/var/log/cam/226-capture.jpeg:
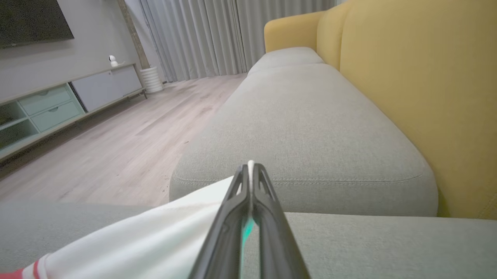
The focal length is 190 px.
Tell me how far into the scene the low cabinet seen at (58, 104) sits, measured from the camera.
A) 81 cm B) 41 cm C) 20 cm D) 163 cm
D
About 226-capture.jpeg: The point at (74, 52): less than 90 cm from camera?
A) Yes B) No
B
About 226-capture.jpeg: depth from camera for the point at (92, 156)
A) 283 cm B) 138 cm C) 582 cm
B
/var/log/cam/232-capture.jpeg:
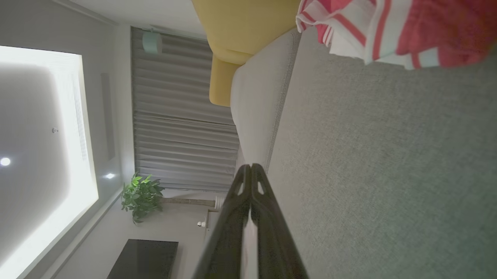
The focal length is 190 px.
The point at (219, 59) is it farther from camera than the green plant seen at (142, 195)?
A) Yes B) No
B
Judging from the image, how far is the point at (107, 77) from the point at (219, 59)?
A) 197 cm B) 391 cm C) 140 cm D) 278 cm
A
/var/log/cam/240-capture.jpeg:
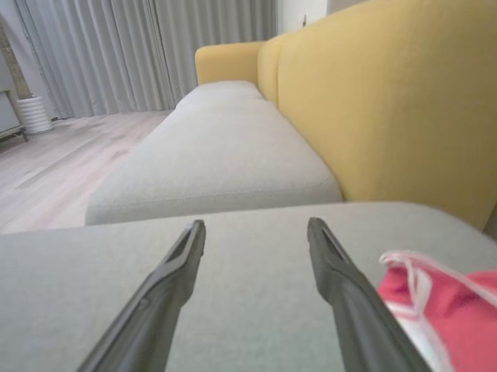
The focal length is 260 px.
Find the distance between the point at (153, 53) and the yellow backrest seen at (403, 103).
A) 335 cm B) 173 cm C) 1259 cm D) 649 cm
A
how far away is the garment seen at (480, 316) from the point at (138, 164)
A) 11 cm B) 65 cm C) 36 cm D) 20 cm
B
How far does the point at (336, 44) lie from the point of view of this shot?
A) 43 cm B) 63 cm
B
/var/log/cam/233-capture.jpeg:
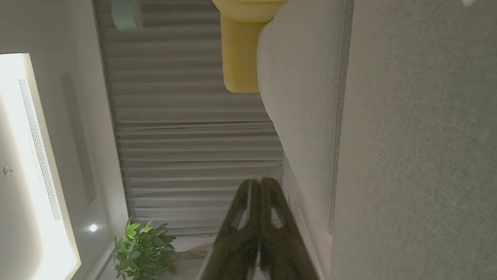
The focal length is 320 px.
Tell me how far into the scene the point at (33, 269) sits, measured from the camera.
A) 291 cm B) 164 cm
A
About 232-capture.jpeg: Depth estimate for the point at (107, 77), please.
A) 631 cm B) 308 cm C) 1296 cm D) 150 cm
B
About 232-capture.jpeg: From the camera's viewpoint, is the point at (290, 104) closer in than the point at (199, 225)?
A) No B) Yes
B
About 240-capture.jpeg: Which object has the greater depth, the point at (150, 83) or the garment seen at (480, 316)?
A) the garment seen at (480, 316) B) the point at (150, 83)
B
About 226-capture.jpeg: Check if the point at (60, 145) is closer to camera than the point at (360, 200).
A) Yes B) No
B
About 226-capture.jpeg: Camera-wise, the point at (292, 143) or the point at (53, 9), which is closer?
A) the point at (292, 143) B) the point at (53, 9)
A
